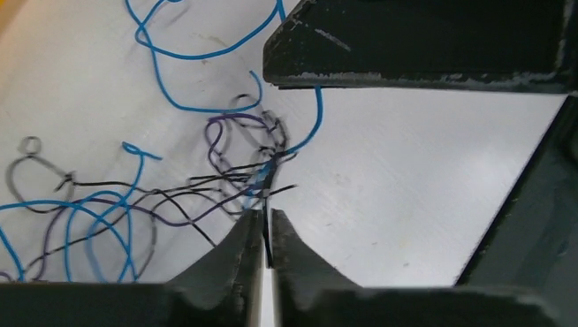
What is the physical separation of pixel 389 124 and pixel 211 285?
21.7cm

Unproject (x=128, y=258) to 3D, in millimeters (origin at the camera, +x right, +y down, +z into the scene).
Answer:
(-88, 52, 203)

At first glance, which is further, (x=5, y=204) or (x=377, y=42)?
(x=5, y=204)

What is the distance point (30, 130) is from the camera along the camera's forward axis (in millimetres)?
193

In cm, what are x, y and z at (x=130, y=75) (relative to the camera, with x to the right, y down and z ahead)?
(-9.0, -5.0, 21.3)

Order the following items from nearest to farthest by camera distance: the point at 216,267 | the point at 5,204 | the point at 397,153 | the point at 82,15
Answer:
the point at 216,267 → the point at 5,204 → the point at 82,15 → the point at 397,153

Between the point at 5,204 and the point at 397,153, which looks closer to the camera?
the point at 5,204

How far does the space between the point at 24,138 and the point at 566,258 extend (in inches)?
15.54

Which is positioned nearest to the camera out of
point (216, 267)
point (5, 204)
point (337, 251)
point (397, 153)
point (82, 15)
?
point (216, 267)

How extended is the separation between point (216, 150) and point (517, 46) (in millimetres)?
173

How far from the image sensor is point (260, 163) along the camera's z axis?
23.5 cm

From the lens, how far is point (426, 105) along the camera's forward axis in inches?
11.09

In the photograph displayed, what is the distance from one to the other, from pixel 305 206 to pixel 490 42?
0.561 ft

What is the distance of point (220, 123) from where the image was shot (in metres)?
0.228

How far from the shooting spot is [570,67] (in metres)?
0.070

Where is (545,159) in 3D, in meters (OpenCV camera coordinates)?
(0.209, -0.003, 0.320)

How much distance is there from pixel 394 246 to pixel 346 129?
8.5 cm

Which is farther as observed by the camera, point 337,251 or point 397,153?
point 397,153

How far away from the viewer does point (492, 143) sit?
300 millimetres

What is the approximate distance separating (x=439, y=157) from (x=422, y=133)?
0.023 meters

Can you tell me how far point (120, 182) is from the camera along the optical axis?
206mm

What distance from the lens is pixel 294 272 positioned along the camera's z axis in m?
0.085

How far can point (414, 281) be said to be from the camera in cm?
26.3
